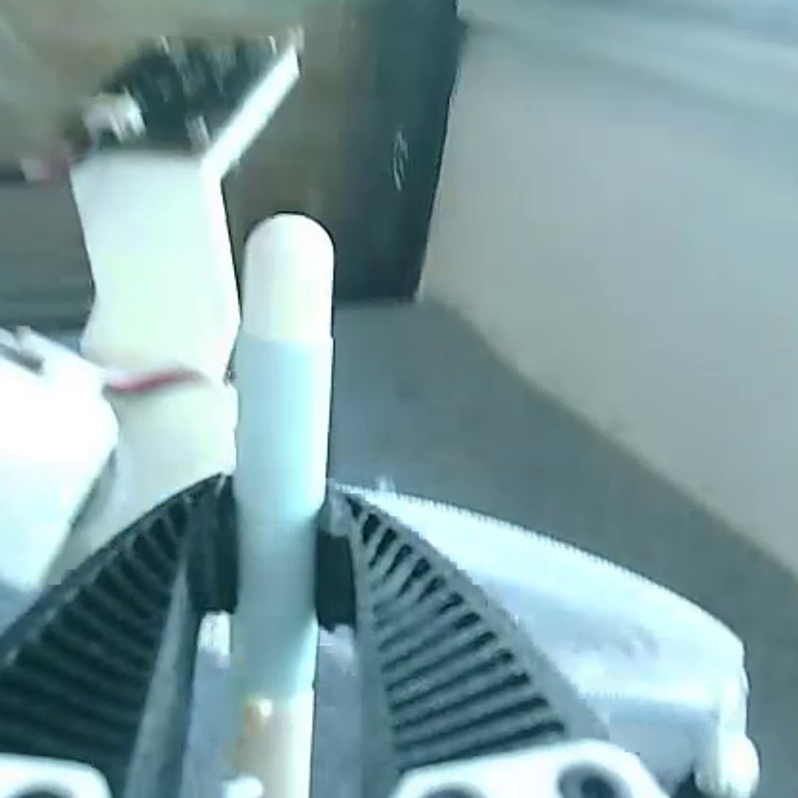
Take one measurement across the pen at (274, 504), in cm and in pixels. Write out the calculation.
Actual size ≈ 1.2 cm
Edge pixels: (236, 504), (322, 506)
Size in pixels = sqrt((322 - 236)^2 + (506 - 504)^2) = 86 px
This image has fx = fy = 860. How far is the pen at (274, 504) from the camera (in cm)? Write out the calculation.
Distance = focal length * actual size / size in pixels = 860 * 1.2 / 86 = 12.0 cm
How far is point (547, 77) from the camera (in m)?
0.65
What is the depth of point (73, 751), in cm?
8.0
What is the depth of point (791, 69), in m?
0.46
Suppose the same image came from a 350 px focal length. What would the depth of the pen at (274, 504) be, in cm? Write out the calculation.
Distance = focal length * actual size / size in pixels = 350 * 1.2 / 86 = 4.9 cm
